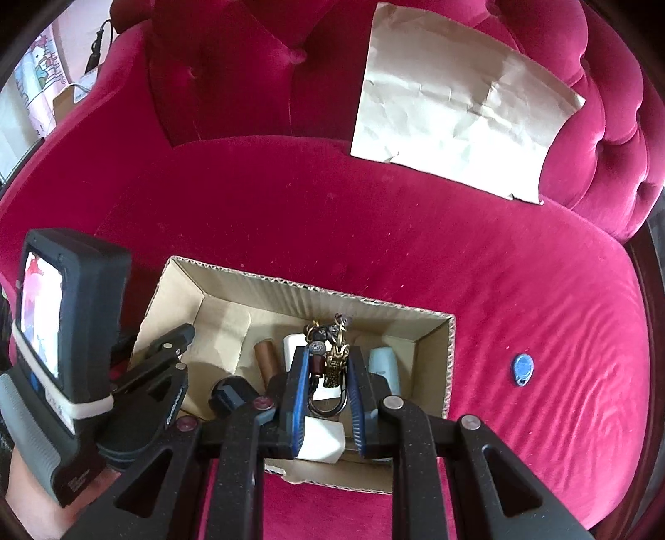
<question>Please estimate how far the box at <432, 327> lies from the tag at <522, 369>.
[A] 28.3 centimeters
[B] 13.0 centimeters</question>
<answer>[B] 13.0 centimeters</answer>
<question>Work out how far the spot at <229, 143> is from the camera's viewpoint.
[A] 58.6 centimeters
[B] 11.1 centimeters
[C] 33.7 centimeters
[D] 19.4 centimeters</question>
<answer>[C] 33.7 centimeters</answer>
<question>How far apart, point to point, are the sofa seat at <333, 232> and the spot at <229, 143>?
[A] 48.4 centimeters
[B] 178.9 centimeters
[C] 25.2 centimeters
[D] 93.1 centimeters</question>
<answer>[C] 25.2 centimeters</answer>
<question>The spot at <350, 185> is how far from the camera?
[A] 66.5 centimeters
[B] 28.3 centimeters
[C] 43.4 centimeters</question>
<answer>[B] 28.3 centimeters</answer>
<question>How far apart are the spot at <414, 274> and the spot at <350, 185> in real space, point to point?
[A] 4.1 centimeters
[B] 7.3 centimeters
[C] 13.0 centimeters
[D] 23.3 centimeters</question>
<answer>[C] 13.0 centimeters</answer>
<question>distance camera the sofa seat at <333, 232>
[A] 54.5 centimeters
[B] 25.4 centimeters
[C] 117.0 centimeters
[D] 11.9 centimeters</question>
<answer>[B] 25.4 centimeters</answer>
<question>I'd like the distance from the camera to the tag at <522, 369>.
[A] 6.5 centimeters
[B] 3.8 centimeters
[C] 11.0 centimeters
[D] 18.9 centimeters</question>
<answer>[D] 18.9 centimeters</answer>
